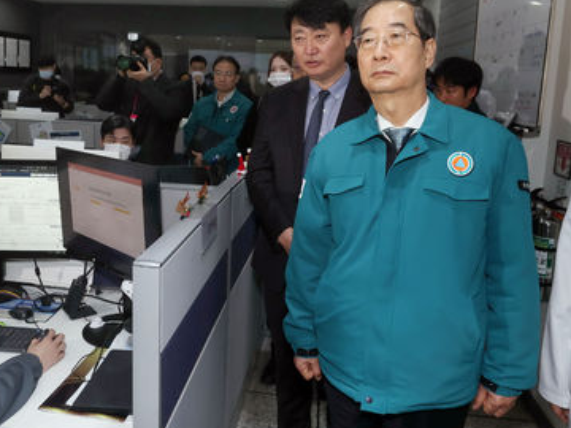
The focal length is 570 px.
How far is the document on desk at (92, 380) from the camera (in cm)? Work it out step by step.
Endpoints: (40, 405), (132, 405)
Physical size ≈ 22.0 cm
Apparent size = 132 - 40 = 92 px
Depth = focal length × physical size / apparent size = 570 × 22.0 / 92 = 136.3 cm
